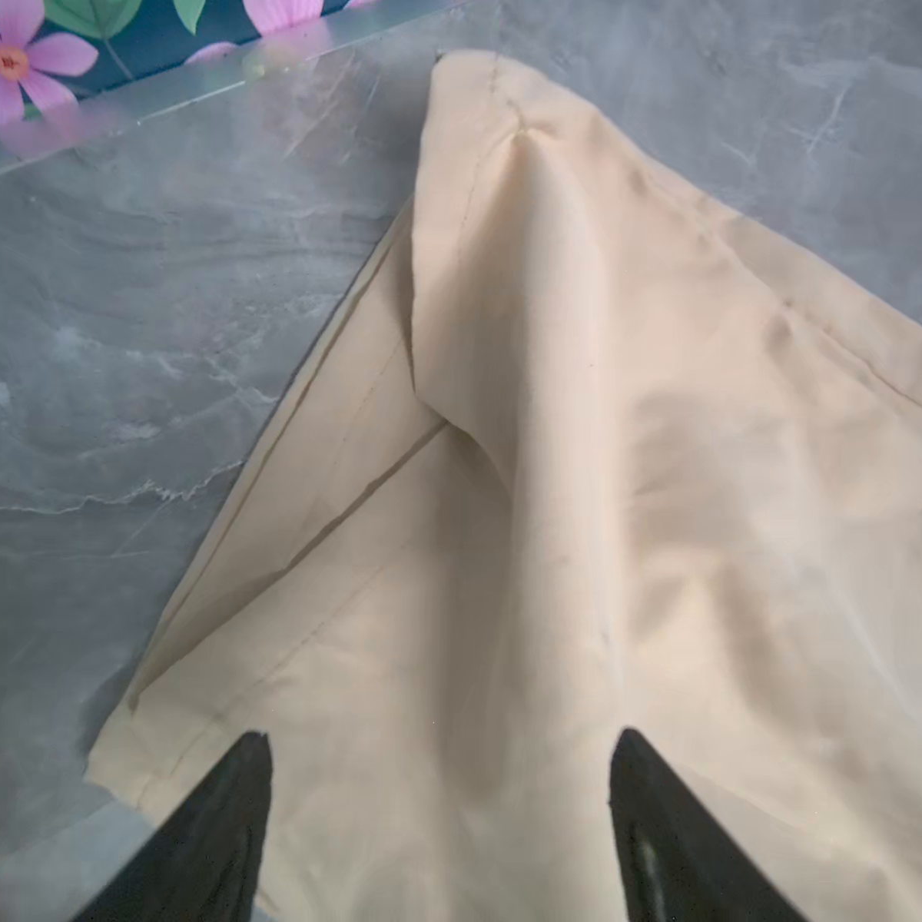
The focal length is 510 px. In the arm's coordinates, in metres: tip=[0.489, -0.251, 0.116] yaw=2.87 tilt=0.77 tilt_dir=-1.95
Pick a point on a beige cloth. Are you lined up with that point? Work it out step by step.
Beige cloth: pixel (625, 485)
Going straight down, the gripper lands at: (411, 700)
Offset right in the image ≈ 0.077 m
Offset up in the image ≈ 0.070 m
Image right, in the arm's axes = (cos(yaw), sin(yaw)) = (cos(2.87), sin(2.87)) = (-0.963, 0.268)
Image up, in the arm's axes = (-sin(yaw), cos(yaw)) = (-0.268, -0.963)
Move = offset right × image right + offset up × image up = 0.077 × (-0.963, 0.268) + 0.070 × (-0.268, -0.963) = (-0.093, -0.047) m
Goal = tip + move = (0.489, -0.251) + (-0.093, -0.047) = (0.396, -0.298) m
Distance to move = √((-0.093)² + (-0.047)²) = 0.104 m
Lined up (within 0.02 m)? 0.104 ≥ 0.02, so no
